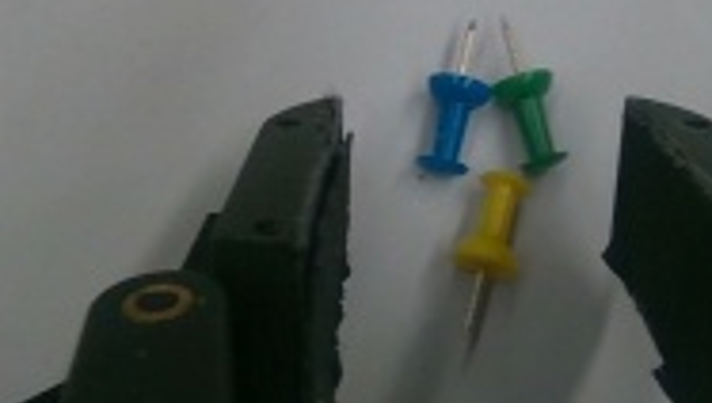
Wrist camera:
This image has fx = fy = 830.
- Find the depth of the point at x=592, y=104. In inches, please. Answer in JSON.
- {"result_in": 4.8}
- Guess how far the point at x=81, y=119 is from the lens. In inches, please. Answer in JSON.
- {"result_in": 4.7}
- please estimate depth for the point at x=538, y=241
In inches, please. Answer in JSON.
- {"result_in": 4.6}
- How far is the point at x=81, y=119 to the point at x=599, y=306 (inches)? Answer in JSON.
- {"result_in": 3.0}
